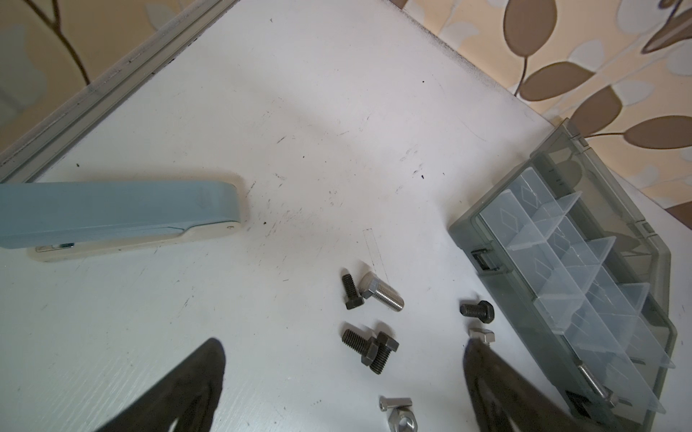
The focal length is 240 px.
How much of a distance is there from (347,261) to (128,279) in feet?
0.652

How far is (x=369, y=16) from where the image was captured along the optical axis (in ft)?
1.309

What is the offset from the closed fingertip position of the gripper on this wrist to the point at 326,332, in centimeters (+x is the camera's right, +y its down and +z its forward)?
(-1.9, 5.9, 14.8)

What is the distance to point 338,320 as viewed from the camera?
249mm

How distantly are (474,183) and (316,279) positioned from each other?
0.273m

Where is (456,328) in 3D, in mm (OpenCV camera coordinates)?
(132, 126, 287)

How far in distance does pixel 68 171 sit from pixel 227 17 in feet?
0.800

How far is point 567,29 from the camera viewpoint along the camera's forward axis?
388 millimetres

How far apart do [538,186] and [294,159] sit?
32.4cm

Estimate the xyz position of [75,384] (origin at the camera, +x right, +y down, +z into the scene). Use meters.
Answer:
(-0.200, 0.117, 0.179)

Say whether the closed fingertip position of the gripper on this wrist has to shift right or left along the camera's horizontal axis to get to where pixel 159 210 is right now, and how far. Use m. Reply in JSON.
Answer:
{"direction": "left", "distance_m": 0.138}

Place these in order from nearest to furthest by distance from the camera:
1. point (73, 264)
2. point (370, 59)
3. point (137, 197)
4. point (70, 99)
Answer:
point (137, 197), point (73, 264), point (70, 99), point (370, 59)

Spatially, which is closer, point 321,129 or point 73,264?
point 73,264

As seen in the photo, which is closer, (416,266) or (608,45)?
(416,266)

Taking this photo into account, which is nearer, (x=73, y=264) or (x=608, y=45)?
(x=73, y=264)

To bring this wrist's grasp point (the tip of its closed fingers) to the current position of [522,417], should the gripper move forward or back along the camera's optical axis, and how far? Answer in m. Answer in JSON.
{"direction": "back", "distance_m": 0.030}

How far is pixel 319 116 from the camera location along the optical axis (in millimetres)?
313

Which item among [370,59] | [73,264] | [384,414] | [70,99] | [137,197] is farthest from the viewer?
[370,59]

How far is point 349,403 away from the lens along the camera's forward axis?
230 mm

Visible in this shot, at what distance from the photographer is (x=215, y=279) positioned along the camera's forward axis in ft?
0.740

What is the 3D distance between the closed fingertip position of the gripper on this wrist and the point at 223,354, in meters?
0.047

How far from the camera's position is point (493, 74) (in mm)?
479

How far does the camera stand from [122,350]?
7.57 inches

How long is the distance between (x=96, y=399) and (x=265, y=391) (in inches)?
4.75

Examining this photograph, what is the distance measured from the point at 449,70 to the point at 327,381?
1.567 feet

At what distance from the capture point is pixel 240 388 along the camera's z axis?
208 millimetres

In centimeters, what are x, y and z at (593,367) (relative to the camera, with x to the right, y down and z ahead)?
(32.2, 18.4, 31.3)
